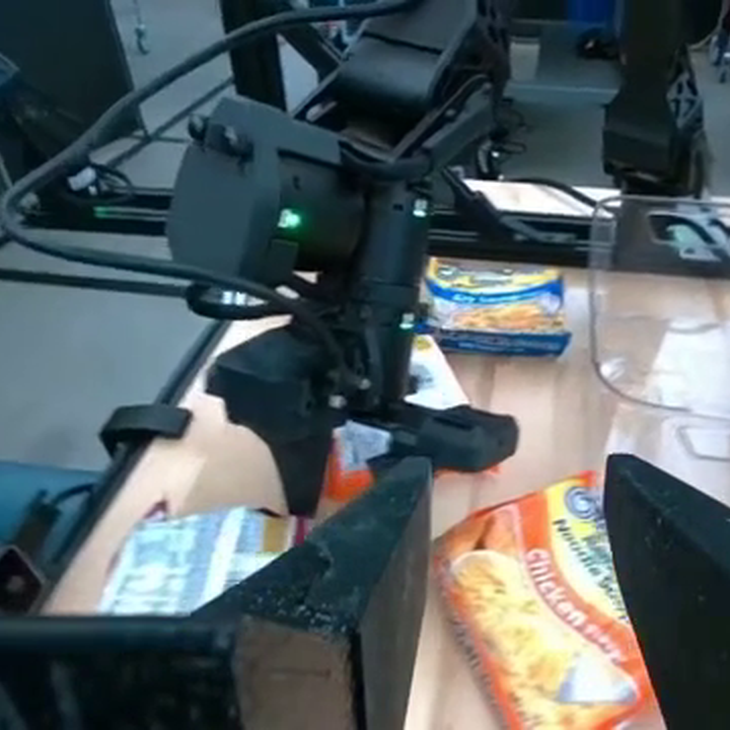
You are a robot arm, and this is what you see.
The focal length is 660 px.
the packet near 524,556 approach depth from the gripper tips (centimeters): 19.4
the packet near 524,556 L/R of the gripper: right
